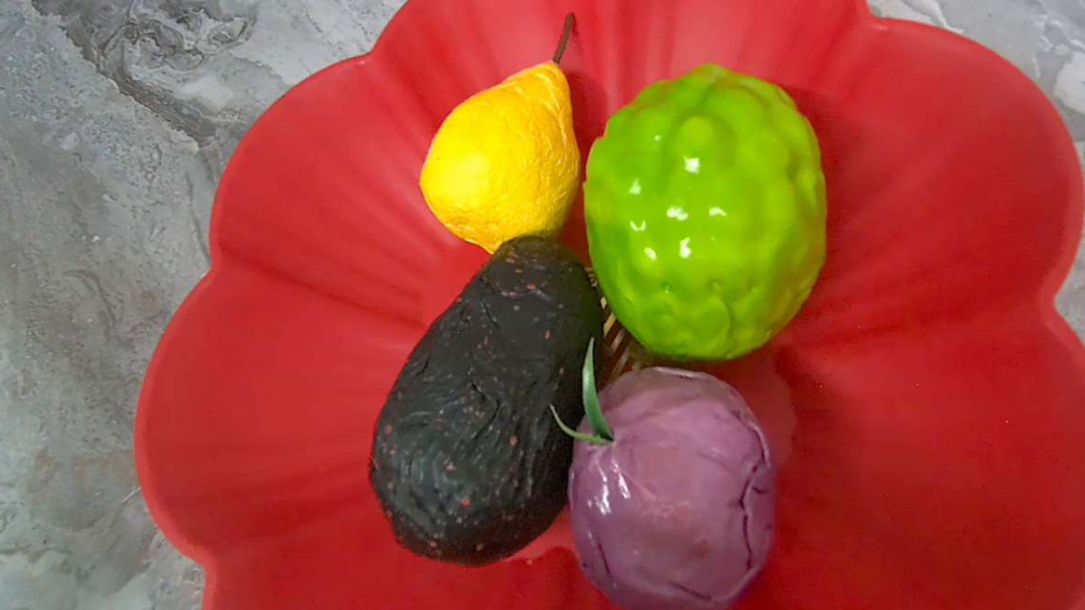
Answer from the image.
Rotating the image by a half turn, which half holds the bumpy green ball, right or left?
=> left
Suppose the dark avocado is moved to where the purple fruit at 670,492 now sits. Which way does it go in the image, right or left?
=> right
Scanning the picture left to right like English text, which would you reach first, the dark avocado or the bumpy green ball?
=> the dark avocado
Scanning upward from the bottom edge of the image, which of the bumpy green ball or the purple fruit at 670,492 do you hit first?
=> the purple fruit
